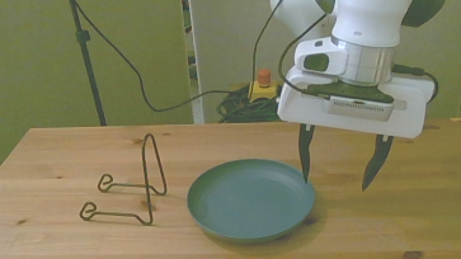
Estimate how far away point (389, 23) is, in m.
0.60
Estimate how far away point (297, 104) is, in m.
0.68
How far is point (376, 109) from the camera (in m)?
0.67
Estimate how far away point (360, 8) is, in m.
0.59
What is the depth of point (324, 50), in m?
0.64
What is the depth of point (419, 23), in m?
0.69
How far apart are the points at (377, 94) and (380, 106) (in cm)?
1.8
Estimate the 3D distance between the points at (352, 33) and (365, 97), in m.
0.09
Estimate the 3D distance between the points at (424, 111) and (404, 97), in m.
0.03
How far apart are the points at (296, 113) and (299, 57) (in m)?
0.08
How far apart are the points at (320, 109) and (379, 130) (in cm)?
8.5
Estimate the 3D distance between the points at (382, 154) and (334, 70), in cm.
15.2
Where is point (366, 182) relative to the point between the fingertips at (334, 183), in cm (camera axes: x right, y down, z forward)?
4.3, -0.3, -2.0
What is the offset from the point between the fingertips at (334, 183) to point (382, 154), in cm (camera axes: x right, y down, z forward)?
6.1, -4.3, -4.4
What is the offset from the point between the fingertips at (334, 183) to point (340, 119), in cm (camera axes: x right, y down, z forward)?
-0.3, -9.0, -6.9
